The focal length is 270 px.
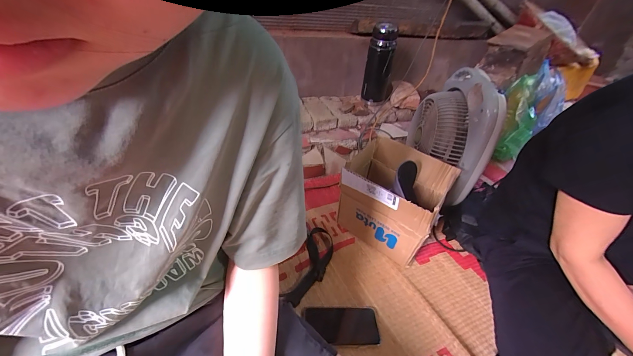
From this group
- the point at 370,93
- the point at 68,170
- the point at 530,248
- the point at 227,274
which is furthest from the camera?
the point at 370,93

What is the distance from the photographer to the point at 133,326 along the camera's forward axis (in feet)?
0.917

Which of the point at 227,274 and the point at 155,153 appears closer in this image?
the point at 155,153

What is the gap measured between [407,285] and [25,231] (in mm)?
668

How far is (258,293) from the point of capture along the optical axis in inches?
14.17

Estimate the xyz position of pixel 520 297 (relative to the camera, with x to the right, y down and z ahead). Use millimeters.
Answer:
(413, 241, 540)

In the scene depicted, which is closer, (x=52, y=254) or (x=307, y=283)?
(x=52, y=254)

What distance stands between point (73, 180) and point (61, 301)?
0.127 m

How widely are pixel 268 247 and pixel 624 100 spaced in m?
0.610

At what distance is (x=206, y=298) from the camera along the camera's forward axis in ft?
1.159

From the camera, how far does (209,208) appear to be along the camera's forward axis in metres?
0.287

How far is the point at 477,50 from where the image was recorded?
1209mm

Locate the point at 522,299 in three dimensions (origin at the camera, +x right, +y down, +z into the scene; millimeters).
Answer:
(411, 243, 533)

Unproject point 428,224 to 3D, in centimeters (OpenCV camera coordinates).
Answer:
(23.0, 9.7, 55.0)

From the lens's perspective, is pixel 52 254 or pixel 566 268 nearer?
pixel 52 254

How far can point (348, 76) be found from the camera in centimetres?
110.4

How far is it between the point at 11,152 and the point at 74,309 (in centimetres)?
15.8

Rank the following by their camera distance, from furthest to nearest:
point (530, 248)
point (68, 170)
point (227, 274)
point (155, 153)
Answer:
point (530, 248) > point (227, 274) > point (155, 153) > point (68, 170)

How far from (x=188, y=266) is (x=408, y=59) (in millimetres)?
1109

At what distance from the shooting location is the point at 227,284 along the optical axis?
14.64 inches

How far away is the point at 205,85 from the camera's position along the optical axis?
21.3 centimetres

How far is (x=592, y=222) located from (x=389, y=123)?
66.2 centimetres

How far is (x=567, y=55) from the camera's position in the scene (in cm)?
103.9
